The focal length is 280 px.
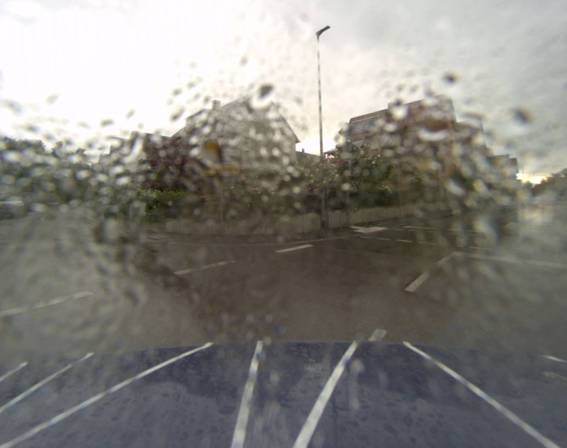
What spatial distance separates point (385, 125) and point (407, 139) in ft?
11.9

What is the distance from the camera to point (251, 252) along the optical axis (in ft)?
28.3

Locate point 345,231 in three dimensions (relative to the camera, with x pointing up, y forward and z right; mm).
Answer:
(-263, 12580, 2605)

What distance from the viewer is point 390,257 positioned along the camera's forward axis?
307 inches

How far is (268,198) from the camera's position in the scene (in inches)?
415

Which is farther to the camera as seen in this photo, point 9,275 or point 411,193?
point 411,193

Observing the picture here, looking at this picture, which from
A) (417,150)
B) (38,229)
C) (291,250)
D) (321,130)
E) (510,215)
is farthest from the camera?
(510,215)

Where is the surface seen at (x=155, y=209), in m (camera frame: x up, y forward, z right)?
(0.83, 15.16, -7.13)

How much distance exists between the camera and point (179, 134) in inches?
1132

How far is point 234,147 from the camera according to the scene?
73.6 feet

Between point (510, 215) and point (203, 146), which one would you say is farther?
point (510, 215)

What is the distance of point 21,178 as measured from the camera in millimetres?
48313

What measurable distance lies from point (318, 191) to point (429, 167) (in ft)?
55.0

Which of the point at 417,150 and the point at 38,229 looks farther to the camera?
the point at 417,150

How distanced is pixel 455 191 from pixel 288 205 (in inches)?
889

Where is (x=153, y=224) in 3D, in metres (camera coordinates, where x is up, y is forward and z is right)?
(-0.01, 15.05, -7.14)

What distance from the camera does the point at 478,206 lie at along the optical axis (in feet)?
110

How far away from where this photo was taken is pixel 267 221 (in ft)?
34.5

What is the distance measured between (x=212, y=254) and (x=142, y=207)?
8.84m

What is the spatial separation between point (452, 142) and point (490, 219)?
26764mm

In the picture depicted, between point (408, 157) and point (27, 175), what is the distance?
2684 inches

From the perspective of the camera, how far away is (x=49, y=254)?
25.9ft

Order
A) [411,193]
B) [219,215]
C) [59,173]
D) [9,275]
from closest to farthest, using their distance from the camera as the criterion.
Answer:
[9,275]
[219,215]
[411,193]
[59,173]
